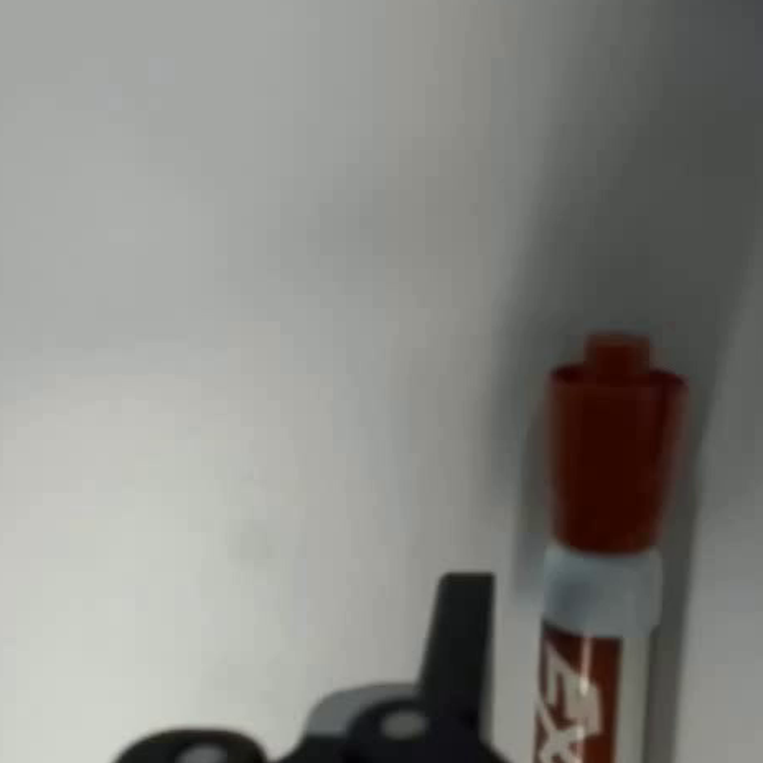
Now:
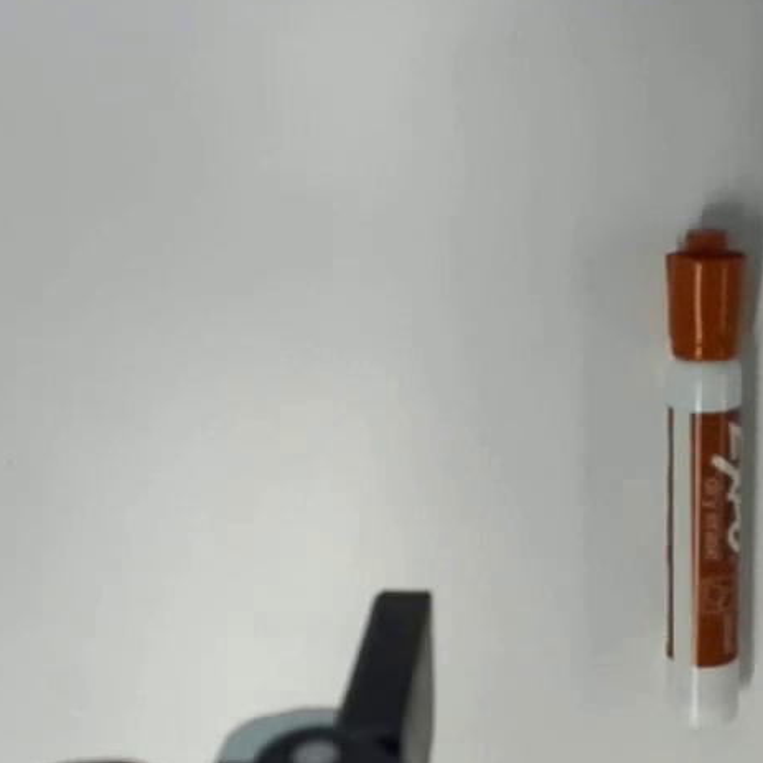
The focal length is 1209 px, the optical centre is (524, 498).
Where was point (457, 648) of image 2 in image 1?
out of view
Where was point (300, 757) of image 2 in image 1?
on the gripper
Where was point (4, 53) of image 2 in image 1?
out of view
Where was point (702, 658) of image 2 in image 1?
out of view
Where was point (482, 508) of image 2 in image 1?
hidden
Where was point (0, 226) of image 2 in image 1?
out of view
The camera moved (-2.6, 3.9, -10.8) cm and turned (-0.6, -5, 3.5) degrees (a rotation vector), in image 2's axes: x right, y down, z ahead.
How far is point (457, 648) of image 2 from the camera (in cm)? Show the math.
In image 1: out of view, so can't triangulate
Depth by eye ~ 32.3 cm
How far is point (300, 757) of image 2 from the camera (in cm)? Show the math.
In image 1: it moves with the camera, so can't triangulate
Depth by eye ~ 11.3 cm
